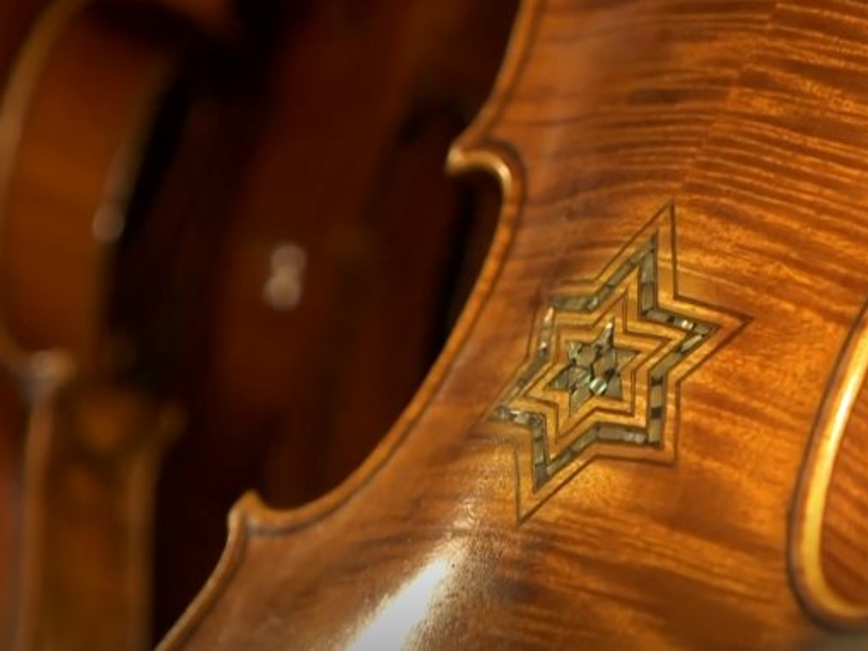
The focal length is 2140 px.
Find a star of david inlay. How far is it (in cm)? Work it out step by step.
Location: (609, 366)
Edges: (520, 513), (674, 209)
Size in the image = √((674 - 520)² + (513 - 209)²) = 341 px
Real size ≈ 6.4 cm
Distance from the camera = focal length × real size / size in the image = 2140 × 6.4 / 341 = 40.2 cm
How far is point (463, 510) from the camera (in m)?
0.407
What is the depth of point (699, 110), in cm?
41.9
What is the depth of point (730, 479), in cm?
37.9
